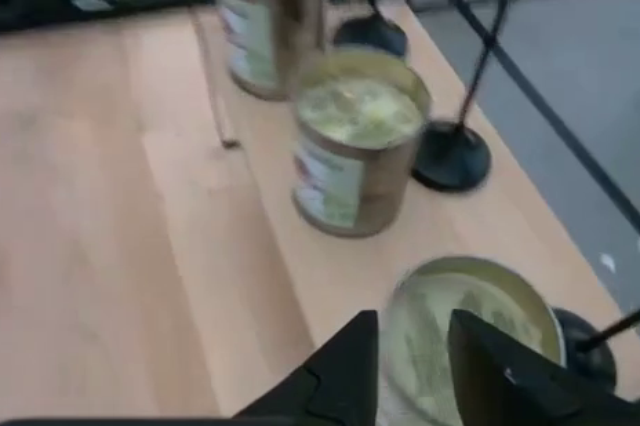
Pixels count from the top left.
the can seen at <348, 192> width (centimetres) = 6.5
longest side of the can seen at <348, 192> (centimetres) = 11.3
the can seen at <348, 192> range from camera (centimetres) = 25.5
